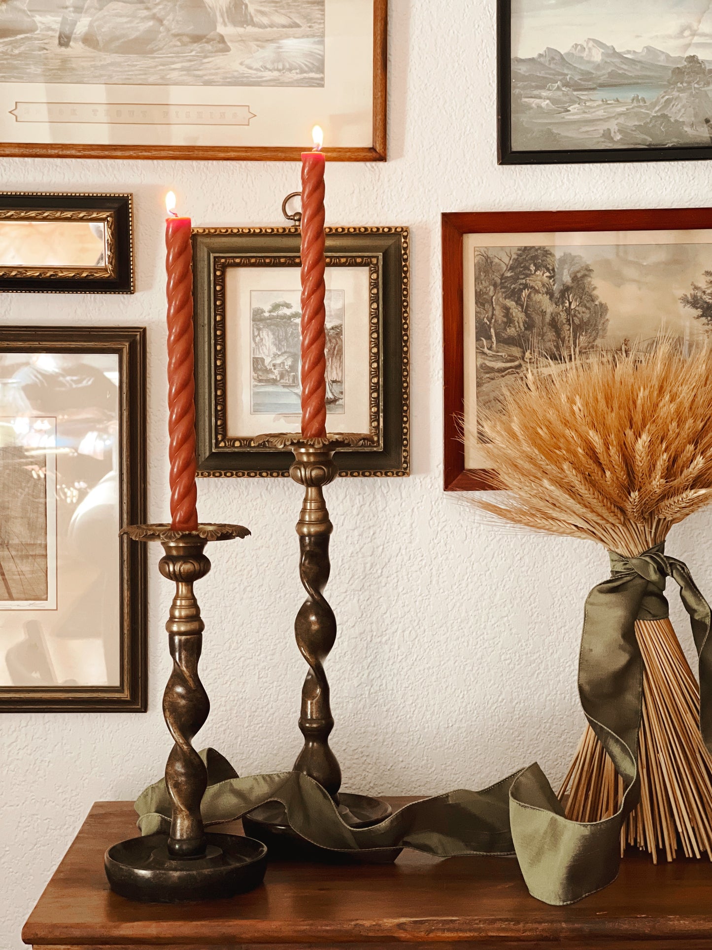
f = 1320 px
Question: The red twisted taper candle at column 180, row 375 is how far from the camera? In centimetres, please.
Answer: 89.1 centimetres

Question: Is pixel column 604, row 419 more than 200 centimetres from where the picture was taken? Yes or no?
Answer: no

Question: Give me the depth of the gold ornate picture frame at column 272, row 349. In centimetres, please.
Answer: 113.9 centimetres

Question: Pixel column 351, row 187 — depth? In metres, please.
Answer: 1.138 metres

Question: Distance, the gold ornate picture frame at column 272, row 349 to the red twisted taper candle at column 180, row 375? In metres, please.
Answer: 0.256 metres

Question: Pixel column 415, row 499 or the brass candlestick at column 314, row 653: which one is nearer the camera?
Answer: the brass candlestick at column 314, row 653

